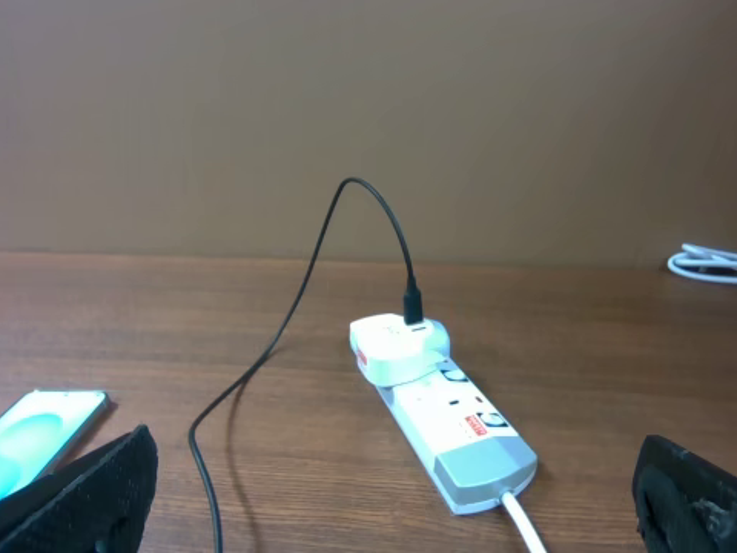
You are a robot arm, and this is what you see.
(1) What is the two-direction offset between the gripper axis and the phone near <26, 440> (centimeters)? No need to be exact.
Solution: 26 cm left; 18 cm down
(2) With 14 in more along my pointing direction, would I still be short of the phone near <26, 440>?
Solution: no
